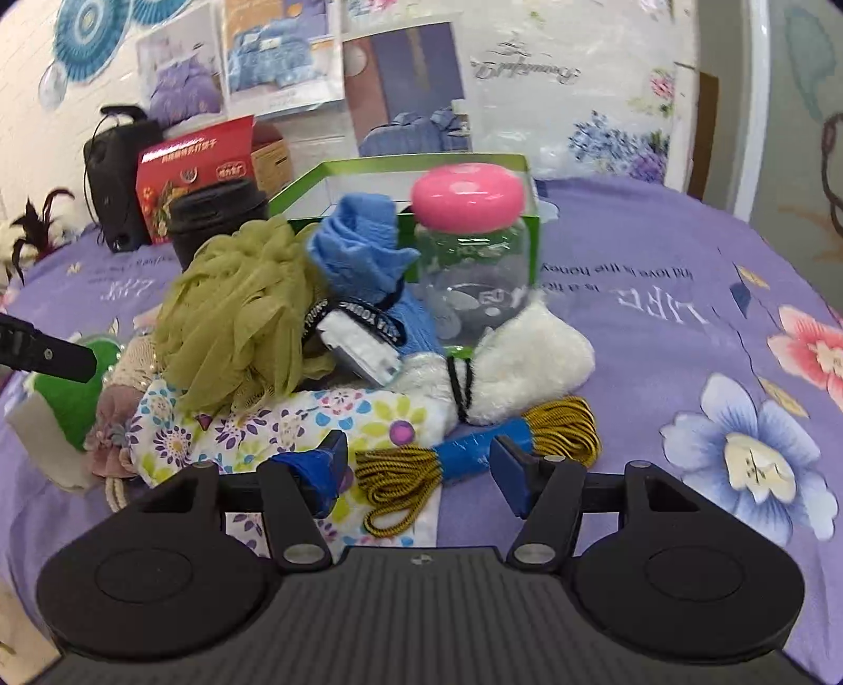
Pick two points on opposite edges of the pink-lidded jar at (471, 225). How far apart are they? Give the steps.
Real size ≈ 10.3 cm
Edge pixels: (465, 163), (482, 334)
Size in pixels = √((482 - 465)² + (334 - 163)²) = 172 px
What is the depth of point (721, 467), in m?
0.17
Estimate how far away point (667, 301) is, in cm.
30.3
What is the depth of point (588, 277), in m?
0.34
